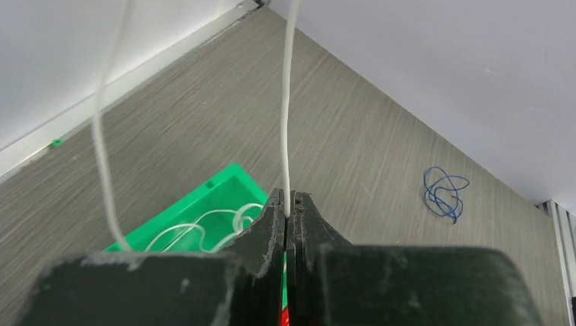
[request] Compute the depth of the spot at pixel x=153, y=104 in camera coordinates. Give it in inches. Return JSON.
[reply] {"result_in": 15.7}
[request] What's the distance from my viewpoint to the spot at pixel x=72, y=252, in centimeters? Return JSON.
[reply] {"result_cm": 29.1}
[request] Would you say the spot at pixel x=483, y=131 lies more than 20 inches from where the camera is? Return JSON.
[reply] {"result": true}
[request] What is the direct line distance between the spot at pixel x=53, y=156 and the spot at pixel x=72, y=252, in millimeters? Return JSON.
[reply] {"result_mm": 99}
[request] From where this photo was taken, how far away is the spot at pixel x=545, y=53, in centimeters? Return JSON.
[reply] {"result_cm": 51.1}
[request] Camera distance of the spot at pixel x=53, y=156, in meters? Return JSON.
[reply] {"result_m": 0.324}
